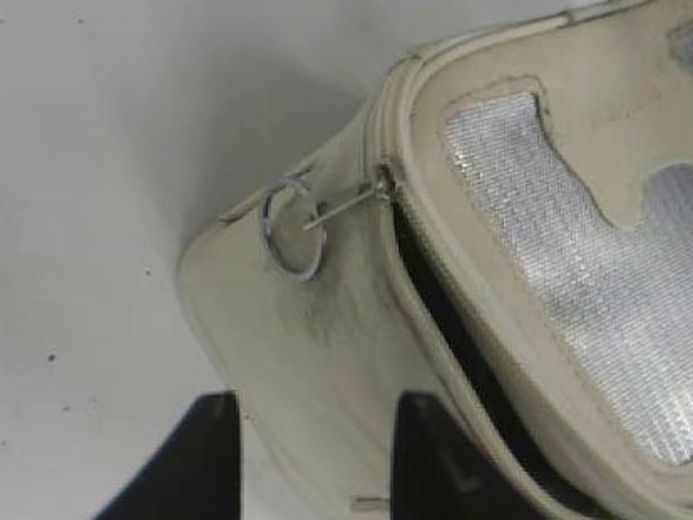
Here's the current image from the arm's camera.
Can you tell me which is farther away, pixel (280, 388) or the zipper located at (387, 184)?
pixel (280, 388)
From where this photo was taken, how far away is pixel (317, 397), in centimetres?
about 26.3 centimetres
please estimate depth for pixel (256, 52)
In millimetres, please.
about 366 millimetres
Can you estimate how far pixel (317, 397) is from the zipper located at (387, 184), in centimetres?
about 8.8 centimetres
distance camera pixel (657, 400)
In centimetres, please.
about 22.7 centimetres
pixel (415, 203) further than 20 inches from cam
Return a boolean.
false
